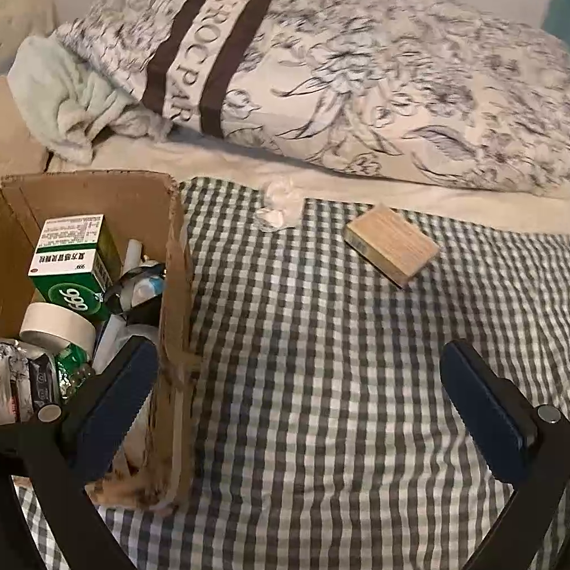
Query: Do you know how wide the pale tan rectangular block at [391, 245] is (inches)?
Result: 4
